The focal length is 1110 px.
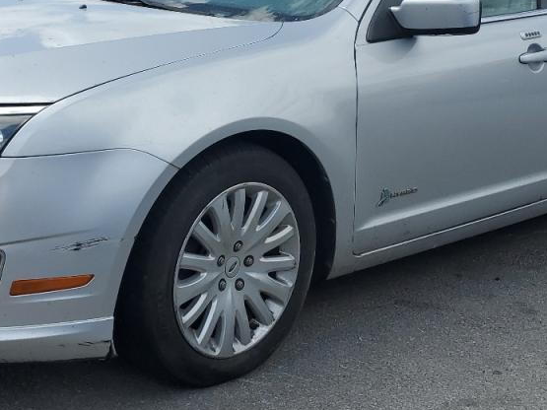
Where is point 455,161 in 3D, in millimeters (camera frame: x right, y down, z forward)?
(657, -160, 4057)

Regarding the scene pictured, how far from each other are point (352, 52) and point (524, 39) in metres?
1.02

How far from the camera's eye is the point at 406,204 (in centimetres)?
392

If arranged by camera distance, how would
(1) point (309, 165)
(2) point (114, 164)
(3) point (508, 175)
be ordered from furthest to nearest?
(3) point (508, 175) > (1) point (309, 165) > (2) point (114, 164)

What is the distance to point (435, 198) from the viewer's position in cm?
403

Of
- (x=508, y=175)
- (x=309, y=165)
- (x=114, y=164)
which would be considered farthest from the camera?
(x=508, y=175)

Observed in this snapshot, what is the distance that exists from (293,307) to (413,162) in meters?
0.72

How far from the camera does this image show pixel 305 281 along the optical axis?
140 inches

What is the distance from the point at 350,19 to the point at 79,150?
1.23 m

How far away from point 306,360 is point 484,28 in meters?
1.47

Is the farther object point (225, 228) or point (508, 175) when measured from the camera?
point (508, 175)

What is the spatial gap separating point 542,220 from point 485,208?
4.96 feet

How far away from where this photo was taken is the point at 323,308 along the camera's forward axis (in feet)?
13.7

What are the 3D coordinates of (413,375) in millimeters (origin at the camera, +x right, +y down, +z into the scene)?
(441, 537, 3579)

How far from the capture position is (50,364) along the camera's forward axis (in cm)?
348

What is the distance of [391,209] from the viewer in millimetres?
3864

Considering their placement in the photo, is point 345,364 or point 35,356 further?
point 345,364

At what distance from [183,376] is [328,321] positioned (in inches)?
36.0

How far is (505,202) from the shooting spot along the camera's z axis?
14.5ft

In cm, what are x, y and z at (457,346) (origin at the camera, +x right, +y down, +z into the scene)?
(63, 48, 386)

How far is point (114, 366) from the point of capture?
347 centimetres

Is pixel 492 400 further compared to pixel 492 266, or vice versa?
pixel 492 266

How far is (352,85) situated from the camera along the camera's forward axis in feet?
11.8
